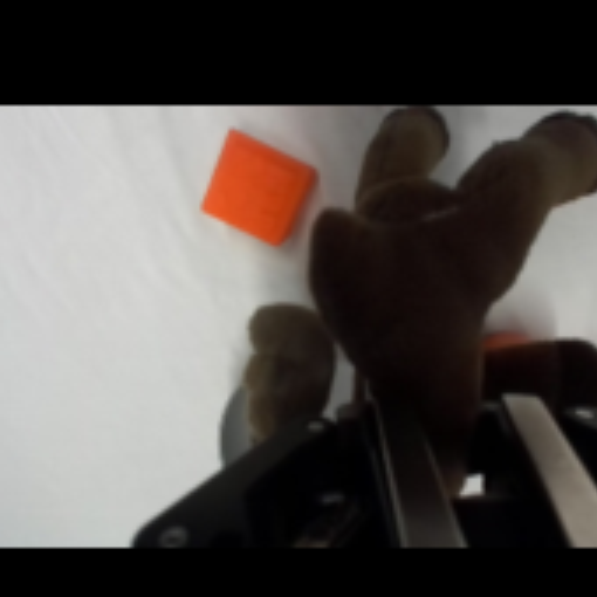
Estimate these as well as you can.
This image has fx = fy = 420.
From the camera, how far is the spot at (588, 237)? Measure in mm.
Roughly 303 mm from the viewpoint.
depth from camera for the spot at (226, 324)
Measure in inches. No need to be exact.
About 14 in from the camera.
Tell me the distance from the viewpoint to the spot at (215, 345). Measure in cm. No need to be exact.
36 cm or so.
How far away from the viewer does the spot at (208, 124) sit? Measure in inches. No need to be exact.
13 in.
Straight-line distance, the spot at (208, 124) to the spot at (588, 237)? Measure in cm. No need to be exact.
My estimate is 29 cm.
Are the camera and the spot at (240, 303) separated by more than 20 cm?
yes
